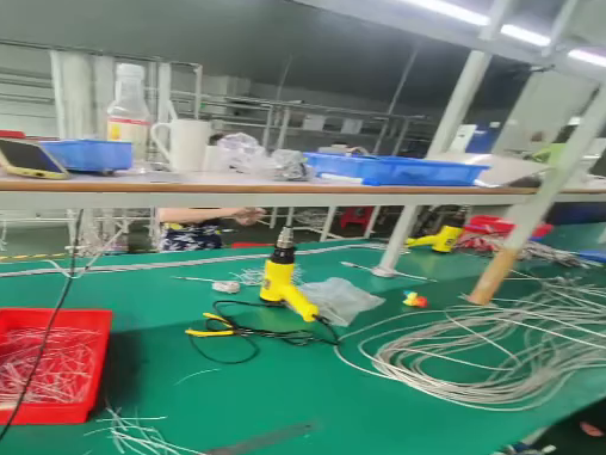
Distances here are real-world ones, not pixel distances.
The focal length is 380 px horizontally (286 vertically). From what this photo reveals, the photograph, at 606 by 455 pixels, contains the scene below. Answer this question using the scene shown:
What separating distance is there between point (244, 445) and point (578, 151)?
1180 mm

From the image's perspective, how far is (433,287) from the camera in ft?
4.997

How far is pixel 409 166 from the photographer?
0.961 metres

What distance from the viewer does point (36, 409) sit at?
42.7 centimetres

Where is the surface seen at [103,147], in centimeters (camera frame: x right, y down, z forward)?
(-28.5, -15.7, 54.8)

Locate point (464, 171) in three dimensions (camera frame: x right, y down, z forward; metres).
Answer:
(0.332, -0.145, 1.045)

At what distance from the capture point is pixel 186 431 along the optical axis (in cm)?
48.7

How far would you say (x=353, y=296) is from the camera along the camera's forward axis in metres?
1.239

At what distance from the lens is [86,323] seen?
702 mm

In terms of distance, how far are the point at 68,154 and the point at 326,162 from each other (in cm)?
57.1

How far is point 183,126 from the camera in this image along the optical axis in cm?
80.6

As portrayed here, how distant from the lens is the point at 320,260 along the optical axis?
1646 millimetres

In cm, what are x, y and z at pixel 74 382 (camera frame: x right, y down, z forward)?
(-38.5, 34.5, 53.9)

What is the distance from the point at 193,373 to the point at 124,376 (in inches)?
5.23

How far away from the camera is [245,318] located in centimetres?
93.8

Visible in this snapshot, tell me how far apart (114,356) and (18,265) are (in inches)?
30.09
